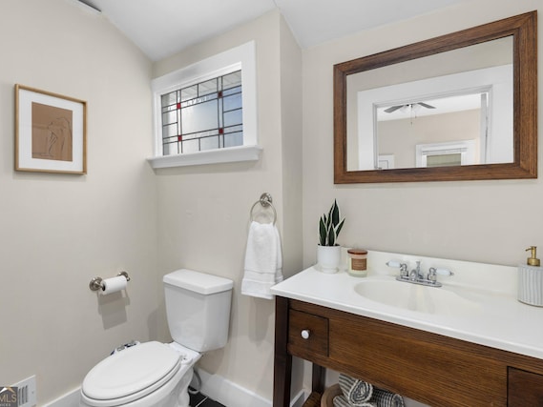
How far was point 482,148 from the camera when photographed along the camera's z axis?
117 centimetres

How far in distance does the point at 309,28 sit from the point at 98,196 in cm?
151

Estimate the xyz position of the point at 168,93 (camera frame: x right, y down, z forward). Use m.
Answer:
(-0.71, -0.75, 1.91)

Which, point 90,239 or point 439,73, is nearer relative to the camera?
point 439,73

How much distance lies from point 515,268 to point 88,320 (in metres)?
2.10

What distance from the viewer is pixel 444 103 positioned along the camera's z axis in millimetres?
1245

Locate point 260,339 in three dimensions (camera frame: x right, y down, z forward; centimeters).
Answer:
(-6, 74, 153)

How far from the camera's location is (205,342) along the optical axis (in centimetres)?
151

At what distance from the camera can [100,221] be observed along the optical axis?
166 centimetres

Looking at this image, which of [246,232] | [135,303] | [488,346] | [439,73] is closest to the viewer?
[488,346]

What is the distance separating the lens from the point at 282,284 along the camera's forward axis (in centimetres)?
120

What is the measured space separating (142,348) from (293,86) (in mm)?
1575

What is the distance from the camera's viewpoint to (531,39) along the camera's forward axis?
108 centimetres

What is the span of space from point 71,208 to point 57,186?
13 centimetres

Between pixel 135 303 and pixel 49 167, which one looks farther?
pixel 135 303

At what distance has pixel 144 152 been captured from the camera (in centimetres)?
190

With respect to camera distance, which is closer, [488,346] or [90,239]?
[488,346]

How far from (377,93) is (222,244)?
1.14 m

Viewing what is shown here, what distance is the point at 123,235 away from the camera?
5.85 ft

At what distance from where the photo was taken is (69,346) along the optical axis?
1525 mm

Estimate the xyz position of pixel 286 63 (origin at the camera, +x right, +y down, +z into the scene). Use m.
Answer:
(0.08, -0.72, 1.45)

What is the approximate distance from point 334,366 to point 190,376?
906 mm

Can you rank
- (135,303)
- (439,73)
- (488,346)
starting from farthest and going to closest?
(135,303)
(439,73)
(488,346)
